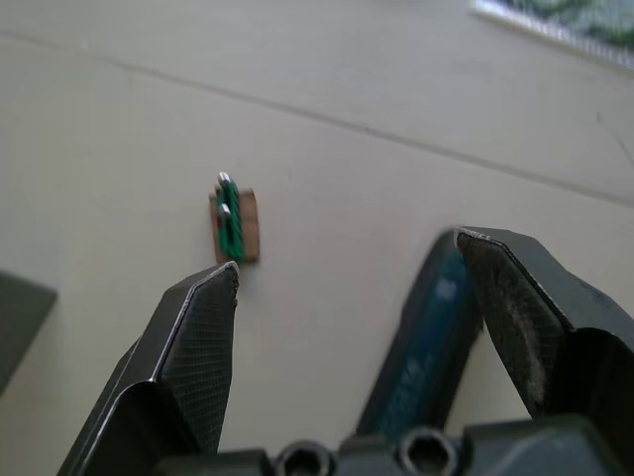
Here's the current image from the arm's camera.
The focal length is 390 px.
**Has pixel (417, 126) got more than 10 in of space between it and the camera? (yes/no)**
No.

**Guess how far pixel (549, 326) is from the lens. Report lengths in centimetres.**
6.2

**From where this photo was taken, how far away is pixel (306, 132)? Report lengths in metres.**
0.218

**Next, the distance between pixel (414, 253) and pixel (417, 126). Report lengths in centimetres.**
7.6

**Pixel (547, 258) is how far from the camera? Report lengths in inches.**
2.8

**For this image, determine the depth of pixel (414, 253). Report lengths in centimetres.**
19.5

